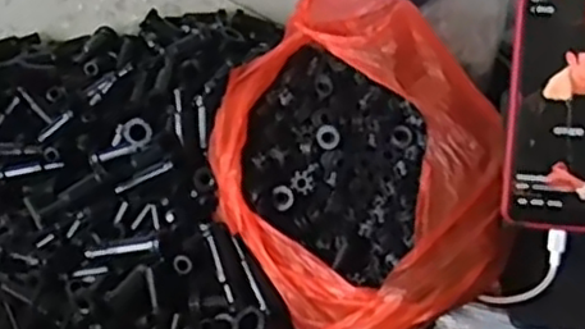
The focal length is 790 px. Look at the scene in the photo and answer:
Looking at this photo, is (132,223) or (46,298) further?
(132,223)

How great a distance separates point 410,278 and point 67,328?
0.787 ft

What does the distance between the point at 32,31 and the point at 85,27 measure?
0.055m

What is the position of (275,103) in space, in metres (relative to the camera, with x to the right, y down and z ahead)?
(-0.014, -0.051, 0.656)

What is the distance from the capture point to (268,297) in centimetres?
56.2

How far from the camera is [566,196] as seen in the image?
22.21 inches

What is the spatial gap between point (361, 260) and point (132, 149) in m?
0.230

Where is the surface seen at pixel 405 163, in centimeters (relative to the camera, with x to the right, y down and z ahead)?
(8.7, -0.2, 62.8)

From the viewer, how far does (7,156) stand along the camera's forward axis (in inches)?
27.35

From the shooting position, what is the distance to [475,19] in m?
0.801

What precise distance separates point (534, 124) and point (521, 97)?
20 mm

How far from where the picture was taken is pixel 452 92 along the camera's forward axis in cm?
60.5

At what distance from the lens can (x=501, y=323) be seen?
580 millimetres

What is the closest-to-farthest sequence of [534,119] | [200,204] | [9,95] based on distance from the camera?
1. [534,119]
2. [200,204]
3. [9,95]

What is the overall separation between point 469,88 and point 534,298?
163mm

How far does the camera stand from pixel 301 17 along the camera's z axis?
641 millimetres

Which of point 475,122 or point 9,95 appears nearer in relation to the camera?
point 475,122

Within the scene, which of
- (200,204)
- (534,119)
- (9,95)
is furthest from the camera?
(9,95)

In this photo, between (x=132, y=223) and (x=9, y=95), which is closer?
(x=132, y=223)

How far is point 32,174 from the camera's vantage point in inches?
27.32

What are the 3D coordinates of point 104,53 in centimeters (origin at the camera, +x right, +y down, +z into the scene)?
(-19.3, -11.4, 79.4)

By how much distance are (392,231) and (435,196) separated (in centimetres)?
4.4

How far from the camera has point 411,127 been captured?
2.101 feet
